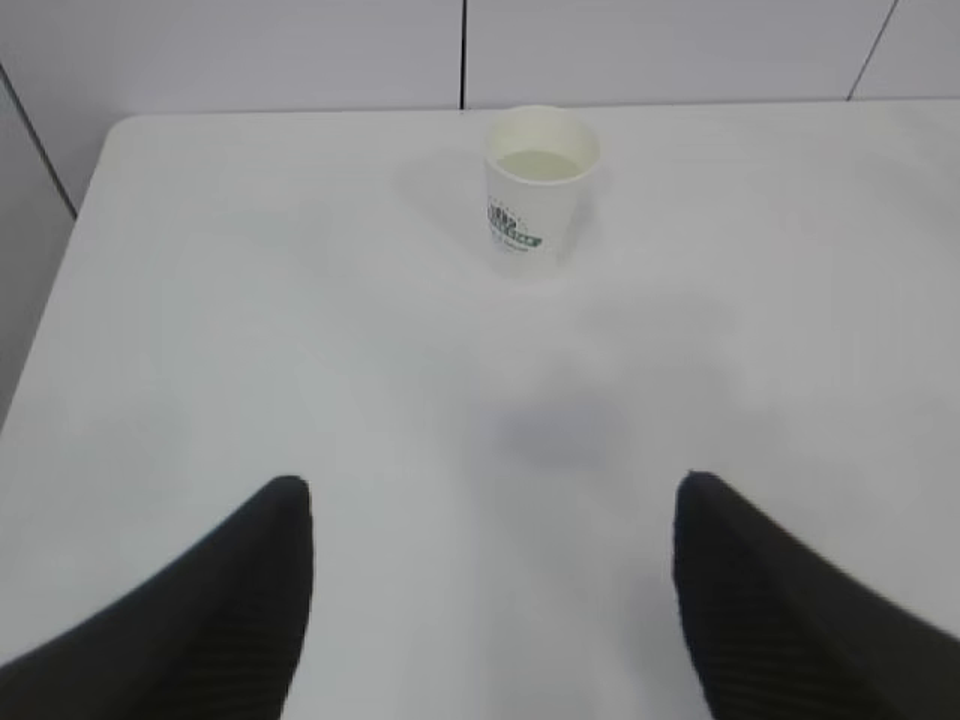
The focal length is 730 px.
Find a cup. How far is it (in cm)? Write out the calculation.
Position in the image: (536, 206)
Opposite edges: (542, 105), (542, 272)
Span in the image = 272 - 105 = 167 px
Physical span ~ 10.8 cm
Distance from the camera = focal length * physical span / span in the image = 730 * 10.8 / 167 = 47.2 cm
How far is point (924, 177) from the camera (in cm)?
61.2
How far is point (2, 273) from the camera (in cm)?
55.2
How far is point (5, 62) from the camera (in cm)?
54.2
